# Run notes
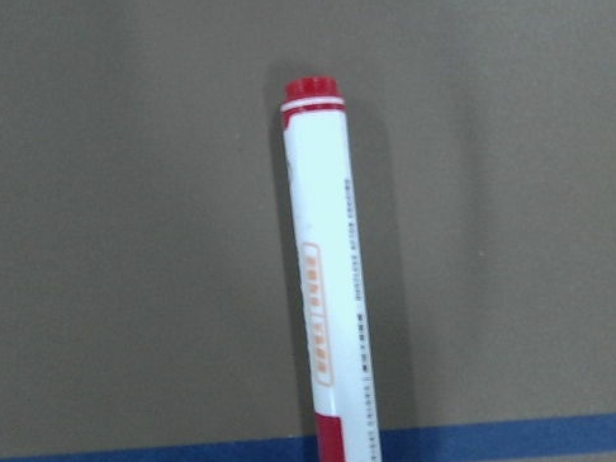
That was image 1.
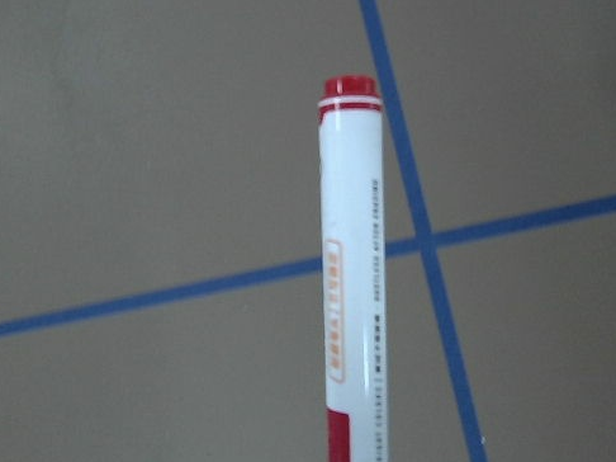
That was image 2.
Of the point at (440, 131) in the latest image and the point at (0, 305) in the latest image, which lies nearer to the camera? the point at (440, 131) in the latest image
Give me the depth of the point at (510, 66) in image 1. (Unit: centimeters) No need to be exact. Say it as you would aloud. fifteen centimetres
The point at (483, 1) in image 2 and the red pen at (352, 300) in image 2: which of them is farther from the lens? the point at (483, 1) in image 2
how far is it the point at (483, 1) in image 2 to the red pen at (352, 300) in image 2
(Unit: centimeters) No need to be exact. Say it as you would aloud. twenty-seven centimetres
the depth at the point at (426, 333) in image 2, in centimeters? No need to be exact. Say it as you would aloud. thirty-six centimetres
